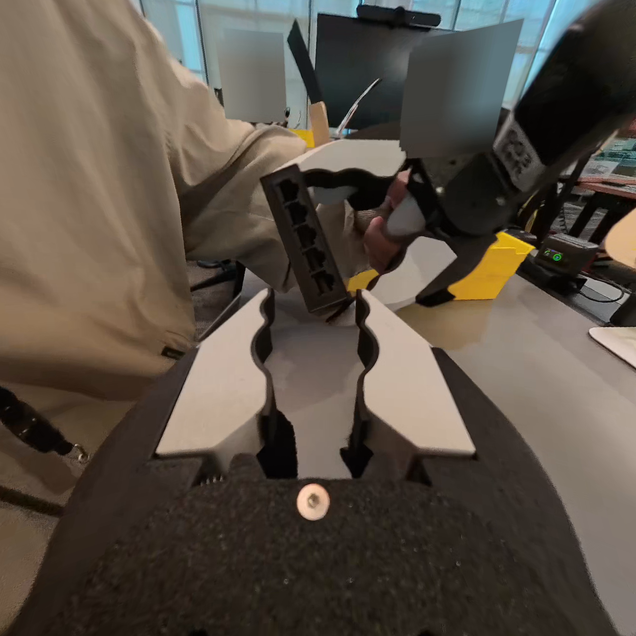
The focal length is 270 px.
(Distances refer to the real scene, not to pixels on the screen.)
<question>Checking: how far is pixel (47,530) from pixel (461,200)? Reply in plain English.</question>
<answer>It comes to 34.5 cm.</answer>
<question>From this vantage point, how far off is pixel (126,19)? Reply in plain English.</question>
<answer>I'd say 21.1 cm.</answer>
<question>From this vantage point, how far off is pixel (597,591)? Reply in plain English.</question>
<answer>I'd estimate 17.5 cm.</answer>
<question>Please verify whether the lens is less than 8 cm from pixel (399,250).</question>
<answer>Nope</answer>
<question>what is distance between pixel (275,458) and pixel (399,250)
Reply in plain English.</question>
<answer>Roughly 19.6 cm.</answer>
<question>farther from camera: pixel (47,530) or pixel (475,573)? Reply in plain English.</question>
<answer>That's pixel (47,530).</answer>
